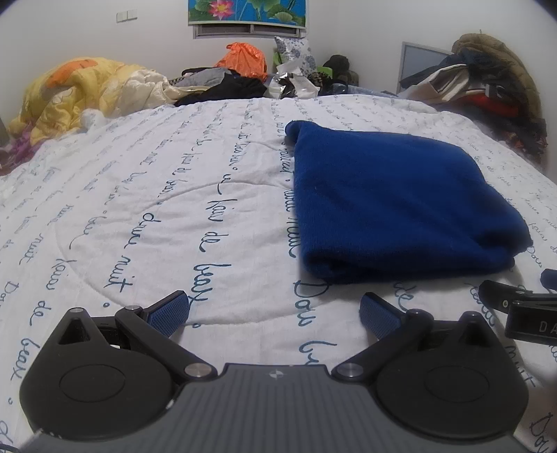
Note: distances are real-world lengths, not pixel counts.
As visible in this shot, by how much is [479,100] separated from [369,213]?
71.95 inches

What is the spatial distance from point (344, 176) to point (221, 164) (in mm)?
164

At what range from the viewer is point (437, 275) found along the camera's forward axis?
162 mm

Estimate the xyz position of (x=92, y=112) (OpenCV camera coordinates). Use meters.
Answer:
(-0.504, -0.336, 0.526)

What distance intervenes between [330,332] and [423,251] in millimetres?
81

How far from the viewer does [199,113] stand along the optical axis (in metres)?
0.564

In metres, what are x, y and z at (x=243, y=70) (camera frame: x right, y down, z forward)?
(-0.189, -0.957, 1.297)

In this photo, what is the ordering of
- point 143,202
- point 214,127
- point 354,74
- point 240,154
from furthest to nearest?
1. point 354,74
2. point 214,127
3. point 240,154
4. point 143,202

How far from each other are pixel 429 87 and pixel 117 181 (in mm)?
1788

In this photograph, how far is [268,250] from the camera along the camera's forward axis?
7.42 inches

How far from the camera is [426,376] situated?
51 millimetres

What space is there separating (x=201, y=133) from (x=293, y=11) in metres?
2.594

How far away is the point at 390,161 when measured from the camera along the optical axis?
0.231 metres

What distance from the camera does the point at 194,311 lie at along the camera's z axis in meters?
0.146

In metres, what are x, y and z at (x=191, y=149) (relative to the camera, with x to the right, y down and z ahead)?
(-0.125, -0.125, 0.358)

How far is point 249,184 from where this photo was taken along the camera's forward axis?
0.265 m

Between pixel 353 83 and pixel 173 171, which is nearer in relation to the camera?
pixel 173 171

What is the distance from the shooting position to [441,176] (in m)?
0.222

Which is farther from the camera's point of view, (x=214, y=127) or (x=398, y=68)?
(x=398, y=68)

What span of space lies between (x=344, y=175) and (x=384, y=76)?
2.719 metres

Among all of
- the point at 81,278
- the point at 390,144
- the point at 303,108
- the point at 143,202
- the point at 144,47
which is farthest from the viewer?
the point at 144,47

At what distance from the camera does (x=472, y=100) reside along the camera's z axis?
1.186 metres

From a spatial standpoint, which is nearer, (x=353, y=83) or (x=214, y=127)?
(x=214, y=127)
